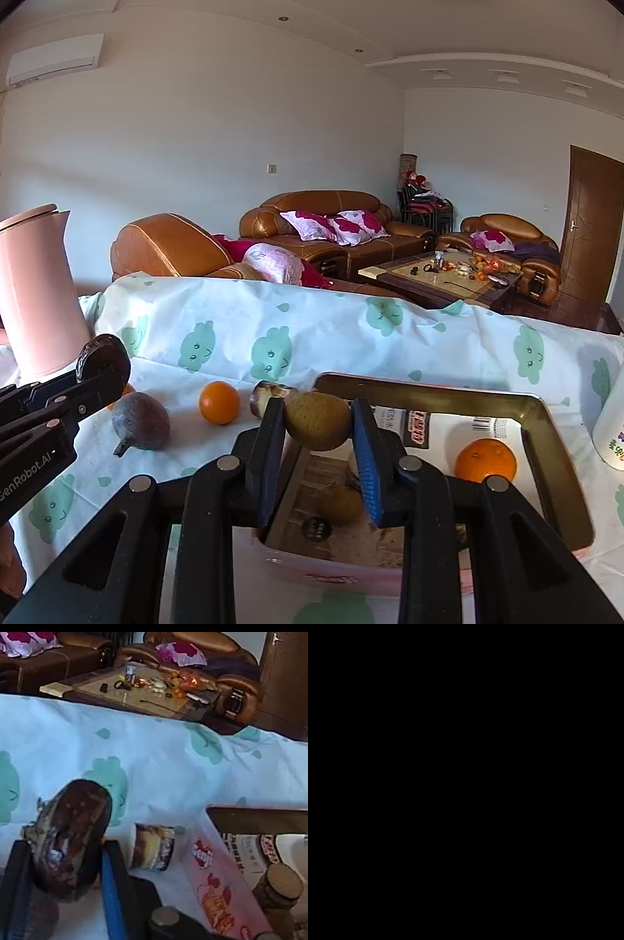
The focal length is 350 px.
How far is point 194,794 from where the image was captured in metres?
0.335

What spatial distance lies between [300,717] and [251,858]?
4.561m

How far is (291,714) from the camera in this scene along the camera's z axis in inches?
170.46

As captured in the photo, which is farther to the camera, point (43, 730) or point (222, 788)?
point (222, 788)

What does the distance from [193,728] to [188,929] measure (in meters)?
0.303

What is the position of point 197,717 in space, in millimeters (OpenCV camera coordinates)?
(237, -355, 1794)

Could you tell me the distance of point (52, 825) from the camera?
103 millimetres

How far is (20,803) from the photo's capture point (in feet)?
0.864

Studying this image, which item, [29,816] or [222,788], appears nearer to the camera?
[29,816]

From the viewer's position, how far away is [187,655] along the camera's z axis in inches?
135.78

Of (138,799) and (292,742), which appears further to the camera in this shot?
(292,742)

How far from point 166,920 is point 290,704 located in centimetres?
471.1

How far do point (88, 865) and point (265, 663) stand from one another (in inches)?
179.97

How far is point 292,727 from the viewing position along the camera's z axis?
13.569ft

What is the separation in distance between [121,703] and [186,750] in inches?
54.08

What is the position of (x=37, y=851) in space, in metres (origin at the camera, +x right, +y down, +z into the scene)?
(-0.035, 0.021, 0.102)

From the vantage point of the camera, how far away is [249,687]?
3307 millimetres

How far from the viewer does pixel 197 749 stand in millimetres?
347

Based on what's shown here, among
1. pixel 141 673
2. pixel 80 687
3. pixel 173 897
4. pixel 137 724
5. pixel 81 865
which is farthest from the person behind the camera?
pixel 141 673

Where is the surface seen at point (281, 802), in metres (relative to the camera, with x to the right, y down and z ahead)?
(0.148, 0.020, 0.378)

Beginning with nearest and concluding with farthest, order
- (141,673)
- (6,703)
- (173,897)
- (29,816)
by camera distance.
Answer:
(173,897)
(29,816)
(6,703)
(141,673)

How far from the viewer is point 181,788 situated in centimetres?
33.0

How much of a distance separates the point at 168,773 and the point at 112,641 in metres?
3.894
